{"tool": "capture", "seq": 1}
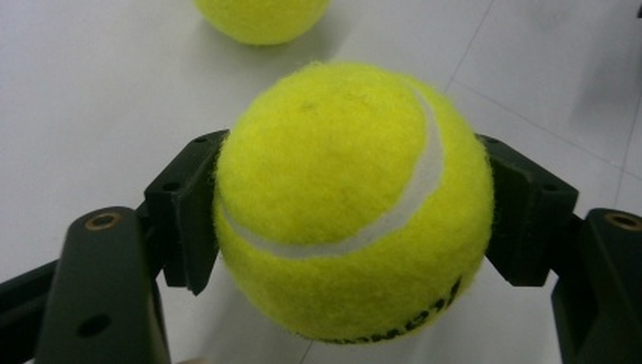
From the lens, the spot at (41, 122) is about 0.14 m away.
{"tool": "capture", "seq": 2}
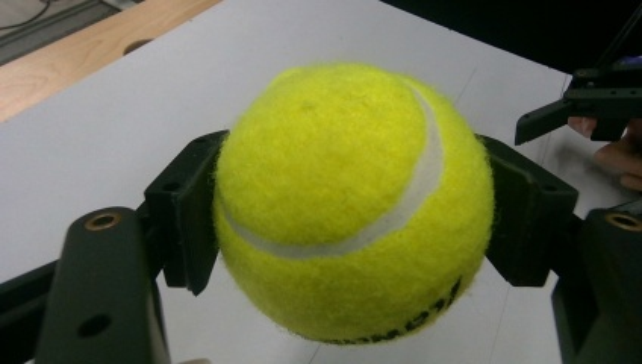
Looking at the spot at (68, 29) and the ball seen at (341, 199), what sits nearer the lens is the ball seen at (341, 199).
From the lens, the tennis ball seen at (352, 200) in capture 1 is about 0.06 m away.
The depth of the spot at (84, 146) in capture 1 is 0.13 m.
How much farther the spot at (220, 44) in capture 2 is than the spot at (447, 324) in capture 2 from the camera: 0.14 m.
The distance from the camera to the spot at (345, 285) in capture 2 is 0.06 m.
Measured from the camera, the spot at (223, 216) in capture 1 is 0.08 m away.
